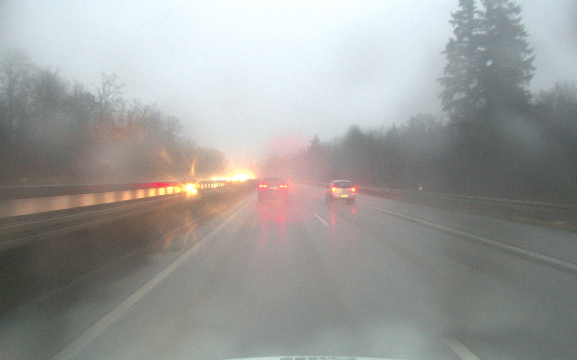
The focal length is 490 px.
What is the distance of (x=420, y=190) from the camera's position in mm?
33570

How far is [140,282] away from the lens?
704cm

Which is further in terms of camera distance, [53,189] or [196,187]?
[196,187]

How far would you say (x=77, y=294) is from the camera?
6.50 metres

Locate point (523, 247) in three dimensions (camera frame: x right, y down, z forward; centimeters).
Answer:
(528, 153, 1112)

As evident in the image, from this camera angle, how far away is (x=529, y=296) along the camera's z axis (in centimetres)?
651

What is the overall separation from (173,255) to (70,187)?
2.28m

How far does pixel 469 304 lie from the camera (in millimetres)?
6040

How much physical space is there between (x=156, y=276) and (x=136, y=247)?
2344 millimetres

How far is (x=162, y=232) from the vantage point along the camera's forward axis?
37.7 feet

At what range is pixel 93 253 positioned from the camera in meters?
7.69

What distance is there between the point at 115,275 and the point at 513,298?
19.5 ft

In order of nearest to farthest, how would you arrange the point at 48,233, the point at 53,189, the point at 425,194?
the point at 48,233 → the point at 53,189 → the point at 425,194

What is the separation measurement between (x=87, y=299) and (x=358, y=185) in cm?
2444

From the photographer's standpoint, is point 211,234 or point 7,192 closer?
point 7,192

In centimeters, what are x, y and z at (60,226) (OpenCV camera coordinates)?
(-391, 79, 817)

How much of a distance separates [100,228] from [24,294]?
6162mm

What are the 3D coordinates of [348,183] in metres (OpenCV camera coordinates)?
(3.37, 0.40, 29.71)

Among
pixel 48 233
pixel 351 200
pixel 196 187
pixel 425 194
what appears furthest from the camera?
pixel 425 194

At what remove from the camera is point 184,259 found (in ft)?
30.4

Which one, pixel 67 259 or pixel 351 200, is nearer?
pixel 67 259

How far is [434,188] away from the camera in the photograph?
1318 inches

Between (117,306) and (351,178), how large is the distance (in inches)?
966
